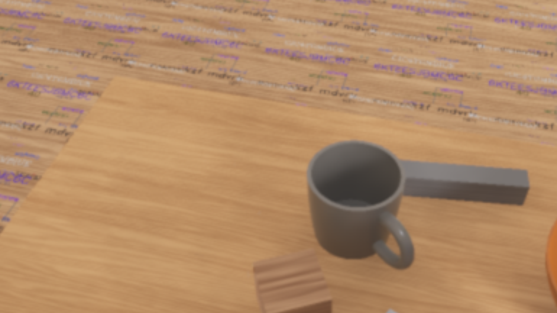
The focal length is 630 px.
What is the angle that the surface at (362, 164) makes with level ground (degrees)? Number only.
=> 87
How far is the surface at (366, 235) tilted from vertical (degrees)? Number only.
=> 5
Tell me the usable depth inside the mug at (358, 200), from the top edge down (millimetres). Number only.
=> 58
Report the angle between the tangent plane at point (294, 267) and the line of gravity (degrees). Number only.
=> 90
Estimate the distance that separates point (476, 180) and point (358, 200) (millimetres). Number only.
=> 96
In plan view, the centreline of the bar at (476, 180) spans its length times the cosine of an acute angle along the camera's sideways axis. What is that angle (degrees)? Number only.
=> 8
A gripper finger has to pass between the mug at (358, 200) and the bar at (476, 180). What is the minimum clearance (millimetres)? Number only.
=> 7
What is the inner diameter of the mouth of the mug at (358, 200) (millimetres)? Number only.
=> 64
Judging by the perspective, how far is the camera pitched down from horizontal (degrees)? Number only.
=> 44
